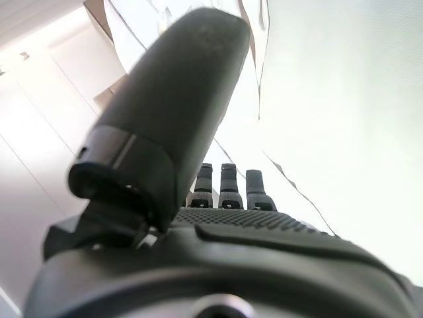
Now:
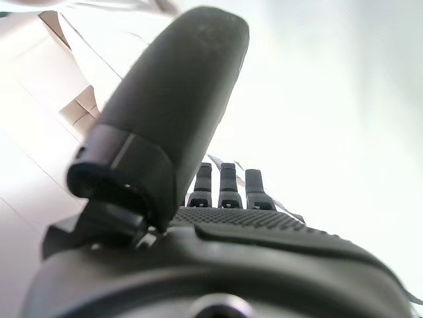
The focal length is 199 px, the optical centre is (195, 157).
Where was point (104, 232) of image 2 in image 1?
on the gripper
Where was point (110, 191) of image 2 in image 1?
on the gripper
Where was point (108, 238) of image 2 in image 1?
on the gripper
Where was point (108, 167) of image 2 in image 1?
on the gripper
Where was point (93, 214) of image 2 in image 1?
on the gripper
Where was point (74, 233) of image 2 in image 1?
on the gripper
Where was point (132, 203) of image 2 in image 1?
on the gripper
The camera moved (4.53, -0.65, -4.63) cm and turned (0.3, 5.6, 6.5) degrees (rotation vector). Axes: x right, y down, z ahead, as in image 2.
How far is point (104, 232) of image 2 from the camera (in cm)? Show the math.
Match in image 1: it moves with the camera, so can't triangulate
Depth by eye ≈ 5.3 cm
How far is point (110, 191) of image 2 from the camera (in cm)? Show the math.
Match in image 1: it moves with the camera, so can't triangulate
Depth by eye ≈ 5.4 cm
